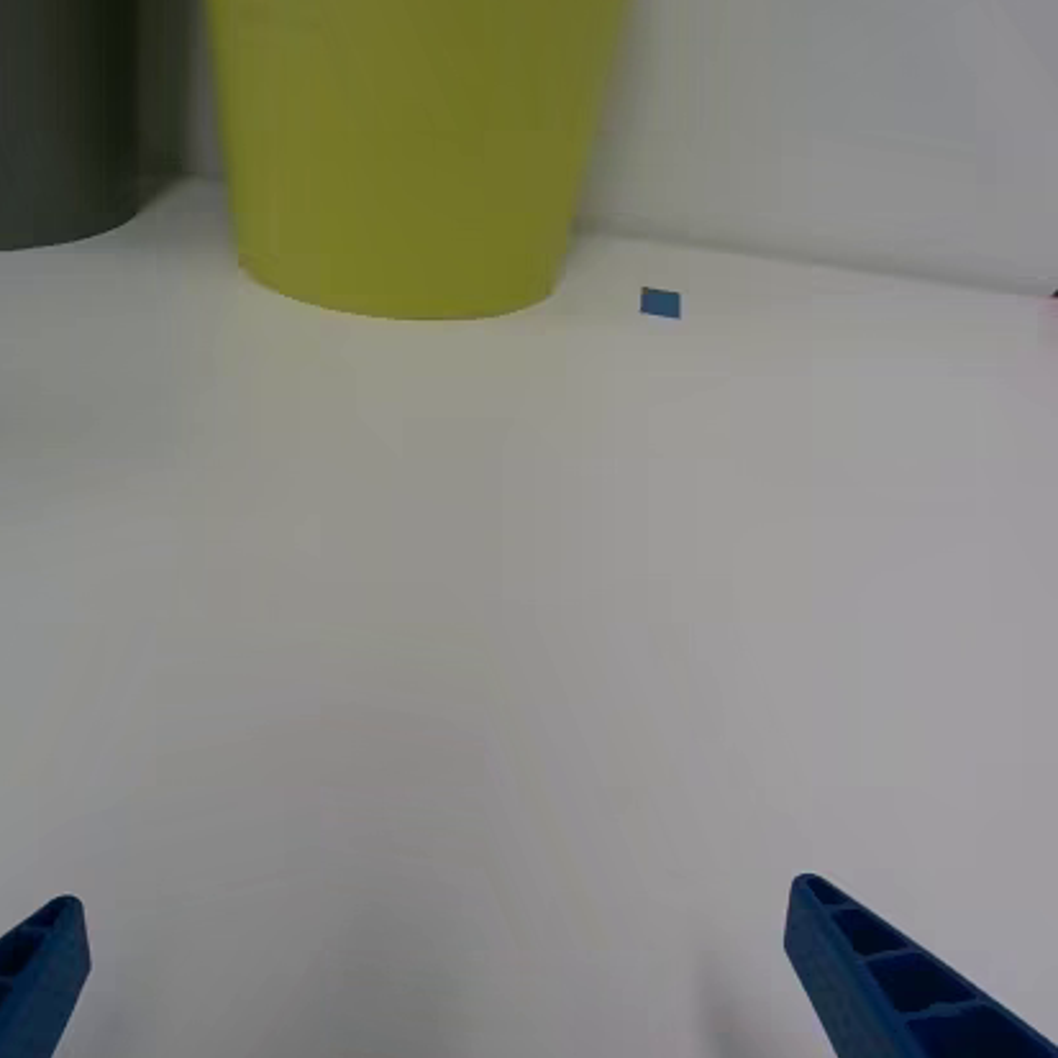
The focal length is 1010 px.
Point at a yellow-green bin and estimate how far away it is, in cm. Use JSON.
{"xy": [416, 62], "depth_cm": 37.3}
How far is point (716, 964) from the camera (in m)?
0.19
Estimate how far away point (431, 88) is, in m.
0.38
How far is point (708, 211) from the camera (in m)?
0.56
